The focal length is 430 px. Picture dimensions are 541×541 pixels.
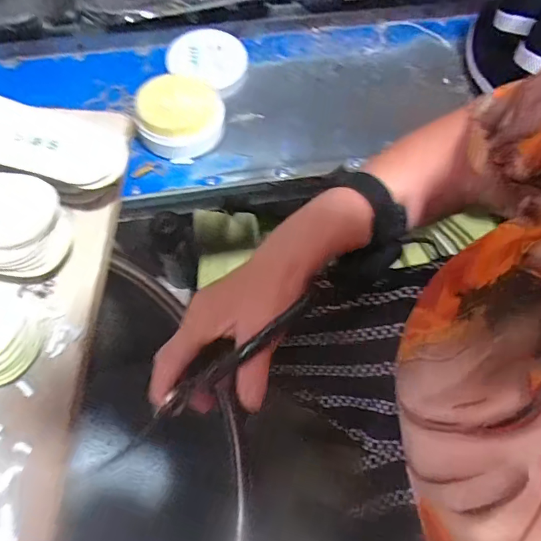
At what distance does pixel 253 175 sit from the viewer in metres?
0.49

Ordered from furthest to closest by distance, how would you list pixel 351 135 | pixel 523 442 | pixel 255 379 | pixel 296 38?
pixel 296 38
pixel 351 135
pixel 255 379
pixel 523 442

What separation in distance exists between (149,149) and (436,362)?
1.334 ft

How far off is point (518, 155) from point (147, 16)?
1.665 ft

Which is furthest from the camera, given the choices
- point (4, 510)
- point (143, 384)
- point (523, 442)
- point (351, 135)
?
point (143, 384)

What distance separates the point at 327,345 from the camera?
0.46 metres

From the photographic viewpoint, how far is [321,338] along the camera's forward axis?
1.501ft

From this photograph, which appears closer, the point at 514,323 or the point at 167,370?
the point at 514,323

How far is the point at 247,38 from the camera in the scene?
23.44 inches

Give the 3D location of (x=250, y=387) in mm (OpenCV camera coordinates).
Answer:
(-11, 67, 244)

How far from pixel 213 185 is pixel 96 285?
6.85 inches

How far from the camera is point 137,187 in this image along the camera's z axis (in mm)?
488

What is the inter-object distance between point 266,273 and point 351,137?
0.33m

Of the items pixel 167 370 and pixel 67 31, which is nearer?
pixel 167 370

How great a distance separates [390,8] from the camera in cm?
60.3

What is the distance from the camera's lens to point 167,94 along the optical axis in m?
0.48

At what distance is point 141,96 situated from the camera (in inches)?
19.08

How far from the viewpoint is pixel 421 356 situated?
0.831ft

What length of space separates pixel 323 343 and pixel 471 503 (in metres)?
0.25

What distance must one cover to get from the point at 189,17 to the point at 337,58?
215 mm

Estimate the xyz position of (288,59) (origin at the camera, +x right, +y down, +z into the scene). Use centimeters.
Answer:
(2.5, -29.1, 58.7)

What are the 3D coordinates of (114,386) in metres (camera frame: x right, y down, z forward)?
(-0.330, 0.246, 0.902)

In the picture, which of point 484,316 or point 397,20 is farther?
point 397,20
